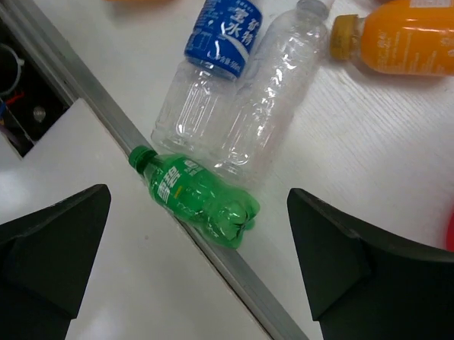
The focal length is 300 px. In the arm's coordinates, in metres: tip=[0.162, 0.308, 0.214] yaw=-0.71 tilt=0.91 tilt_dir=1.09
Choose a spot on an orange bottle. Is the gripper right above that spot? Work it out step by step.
Orange bottle: at (405, 39)
Going straight down, the gripper lands at: (253, 175)
Offset right in the picture ≈ 0.134 m
Offset up in the picture ≈ 0.120 m
Picture right, in the arm's axes = (cos(yaw), sin(yaw)) = (cos(-0.71), sin(-0.71)) = (0.758, -0.652)
Picture up, in the arm's axes = (-sin(yaw), cos(yaw)) = (0.652, 0.758)
Move = offset right * picture right + offset up * picture up = 0.134 * (0.758, -0.652) + 0.120 * (0.652, 0.758) = (0.180, 0.004) m
Target = tip + move = (0.162, 0.308) + (0.180, 0.004) = (0.342, 0.312) m
Length of the move = sqrt(0.180^2 + 0.004^2) = 0.180 m
Lined up (within 0.02 m)? 0.180 >= 0.02, so no
